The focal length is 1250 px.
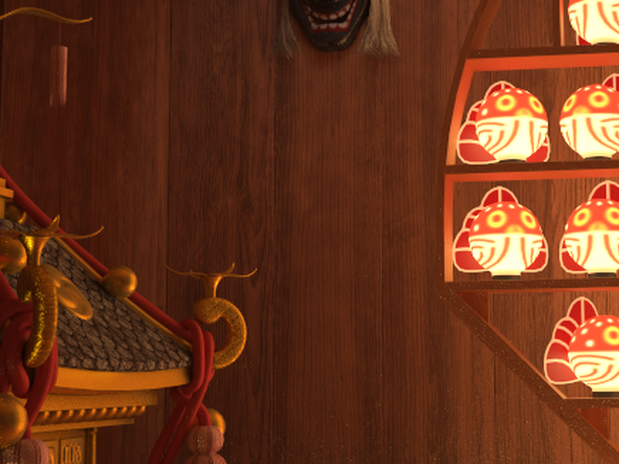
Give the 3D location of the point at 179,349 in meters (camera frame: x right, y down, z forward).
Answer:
(-0.17, 0.16, 1.73)

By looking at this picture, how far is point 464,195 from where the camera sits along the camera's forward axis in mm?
2974

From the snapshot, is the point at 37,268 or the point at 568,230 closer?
the point at 37,268

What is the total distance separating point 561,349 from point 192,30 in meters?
1.36

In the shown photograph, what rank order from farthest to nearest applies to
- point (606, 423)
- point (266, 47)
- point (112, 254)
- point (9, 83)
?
1. point (266, 47)
2. point (112, 254)
3. point (9, 83)
4. point (606, 423)

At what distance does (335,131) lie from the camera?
10.1 feet

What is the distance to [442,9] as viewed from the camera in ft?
9.97

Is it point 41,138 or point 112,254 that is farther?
point 112,254

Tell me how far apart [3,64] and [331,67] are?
36.5 inches

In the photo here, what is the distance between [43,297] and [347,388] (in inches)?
71.0

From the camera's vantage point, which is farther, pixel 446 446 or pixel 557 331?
pixel 446 446

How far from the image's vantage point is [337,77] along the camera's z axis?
3.09 m

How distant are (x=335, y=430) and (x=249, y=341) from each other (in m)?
0.30

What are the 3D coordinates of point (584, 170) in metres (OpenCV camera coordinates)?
(0.51, -0.11, 2.30)

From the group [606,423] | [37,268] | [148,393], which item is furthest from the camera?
[606,423]

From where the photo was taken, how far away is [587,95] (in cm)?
230

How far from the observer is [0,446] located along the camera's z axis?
1.25m

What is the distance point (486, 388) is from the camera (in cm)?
291

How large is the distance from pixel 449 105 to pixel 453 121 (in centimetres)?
3

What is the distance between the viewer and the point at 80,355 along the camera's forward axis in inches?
56.1

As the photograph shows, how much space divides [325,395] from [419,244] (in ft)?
1.38

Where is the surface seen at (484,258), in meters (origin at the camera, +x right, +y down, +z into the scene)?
(0.33, 0.05, 2.33)

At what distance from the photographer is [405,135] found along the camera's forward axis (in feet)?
9.94
